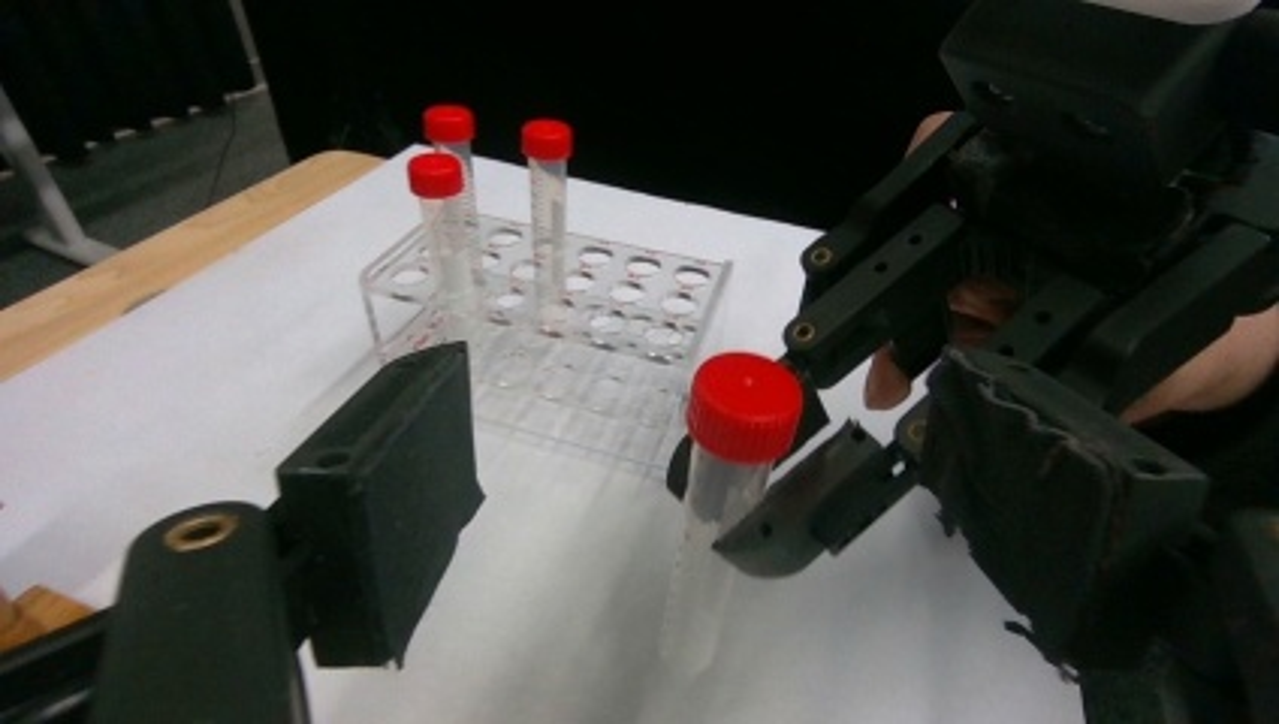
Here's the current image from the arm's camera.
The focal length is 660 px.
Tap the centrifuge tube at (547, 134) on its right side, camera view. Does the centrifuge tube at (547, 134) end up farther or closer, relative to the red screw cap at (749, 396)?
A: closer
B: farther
B
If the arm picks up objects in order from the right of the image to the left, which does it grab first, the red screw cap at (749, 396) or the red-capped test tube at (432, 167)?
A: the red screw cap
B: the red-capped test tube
A
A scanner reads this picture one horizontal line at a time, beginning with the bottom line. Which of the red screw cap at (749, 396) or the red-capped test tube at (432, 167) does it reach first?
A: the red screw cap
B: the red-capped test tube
A
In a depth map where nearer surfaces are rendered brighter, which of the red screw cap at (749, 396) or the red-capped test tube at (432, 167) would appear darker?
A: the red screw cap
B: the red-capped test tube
B
